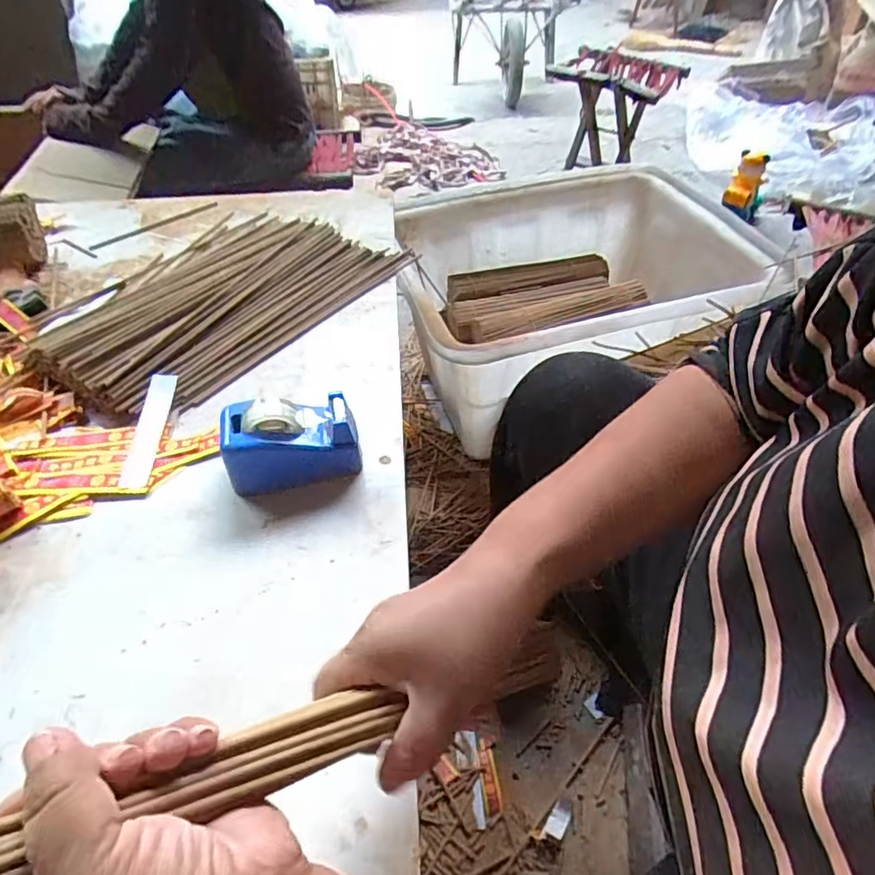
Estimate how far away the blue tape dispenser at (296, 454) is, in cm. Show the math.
Endpoints: (220, 453), (357, 429)
Actual size: about 10.8 cm
Size in pixels = sqrt((357 - 220)^2 + (453 - 429)^2) = 139 px
Focal length: about 580 px
Distance = focal length * actual size / size in pixels = 580 * 10.8 / 139 = 45.1 cm
